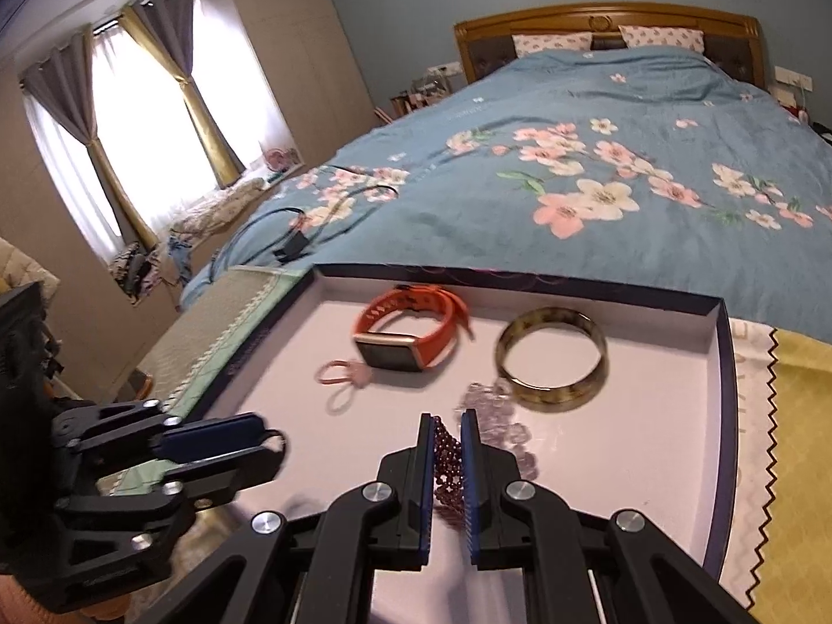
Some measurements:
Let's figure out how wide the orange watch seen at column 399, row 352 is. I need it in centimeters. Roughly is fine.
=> It measures about 7 cm.
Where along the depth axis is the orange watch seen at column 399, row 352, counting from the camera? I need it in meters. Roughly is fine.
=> Its depth is about 0.20 m.
